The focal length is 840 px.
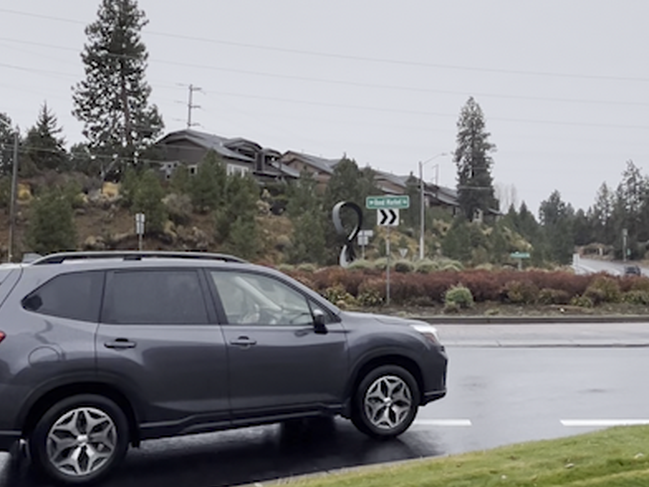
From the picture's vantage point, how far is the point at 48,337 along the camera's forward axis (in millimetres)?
6355

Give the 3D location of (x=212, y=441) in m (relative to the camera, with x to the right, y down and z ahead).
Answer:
(-1.04, 1.86, 8.12)

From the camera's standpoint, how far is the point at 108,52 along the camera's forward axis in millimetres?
59608

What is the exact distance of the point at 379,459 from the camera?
23.5 ft

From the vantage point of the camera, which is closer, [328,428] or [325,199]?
[328,428]

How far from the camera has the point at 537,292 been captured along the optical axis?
22800mm

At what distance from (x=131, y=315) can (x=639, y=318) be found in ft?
58.1

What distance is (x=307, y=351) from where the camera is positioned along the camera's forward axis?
7.31 meters

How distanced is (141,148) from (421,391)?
174 feet

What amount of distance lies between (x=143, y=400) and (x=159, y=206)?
4016 centimetres

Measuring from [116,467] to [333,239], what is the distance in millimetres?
42702

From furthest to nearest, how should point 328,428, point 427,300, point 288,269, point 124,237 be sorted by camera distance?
point 124,237, point 288,269, point 427,300, point 328,428

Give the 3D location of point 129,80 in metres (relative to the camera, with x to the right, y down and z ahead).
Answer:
(-13.70, -11.59, 60.40)

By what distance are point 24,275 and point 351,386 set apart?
2.92 meters

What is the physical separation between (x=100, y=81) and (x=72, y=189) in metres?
14.1

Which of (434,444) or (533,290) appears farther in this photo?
(533,290)

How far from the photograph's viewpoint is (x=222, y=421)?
6.95 metres

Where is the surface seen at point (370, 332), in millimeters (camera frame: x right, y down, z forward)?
(424, 805, 7702)

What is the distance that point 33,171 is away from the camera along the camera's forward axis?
5579 centimetres

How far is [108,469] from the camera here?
6520 mm

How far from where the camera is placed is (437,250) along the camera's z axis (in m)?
60.4

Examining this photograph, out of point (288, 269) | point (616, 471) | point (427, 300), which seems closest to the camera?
point (616, 471)
